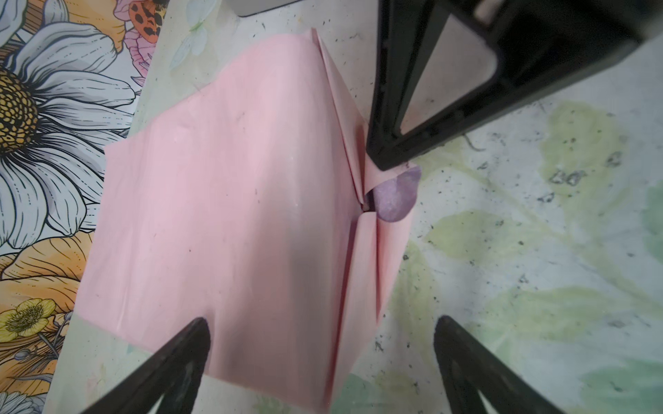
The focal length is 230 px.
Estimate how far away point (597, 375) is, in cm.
9.6
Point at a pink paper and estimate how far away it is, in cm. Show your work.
Location: (236, 236)
Edges: (210, 329), (312, 32)
Size in the image = sqrt((312 - 210)**2 + (329 - 32)**2) = 314 px
Actual size ~ 13.2 cm
Depth = focal length * actual size / size in the image = 230 * 13.2 / 314 = 9.7 cm
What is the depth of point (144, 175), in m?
0.165
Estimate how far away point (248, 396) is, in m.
0.178
